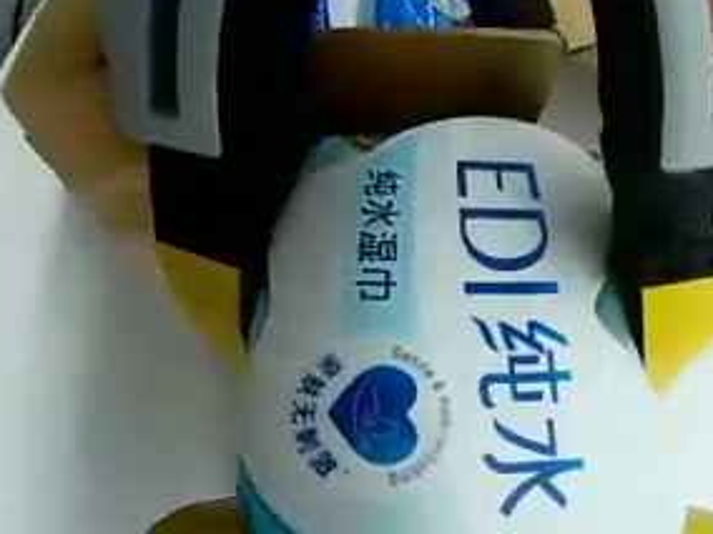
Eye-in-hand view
- What's the depth of the point at (387,99) in this frame? (in inches) Number only.
= 5.2
- Now find how far the point at (23,171) is from the point at (197,8). (in inches) Number only.
= 7.7
- The point at (443,23): less than 3.2 inches from camera? True or false?
= false
- the point at (23,171) further from lens than the point at (197,8)
True or false?
= true
- What's the range from the camera to the point at (149,522)? (in inches) Number only.
= 6.1
- What's the depth to the point at (651,184)? (in inches) Number only.
= 2.7
- Does the point at (425,510) lie beyond 6 inches of the camera? True or false?
= false
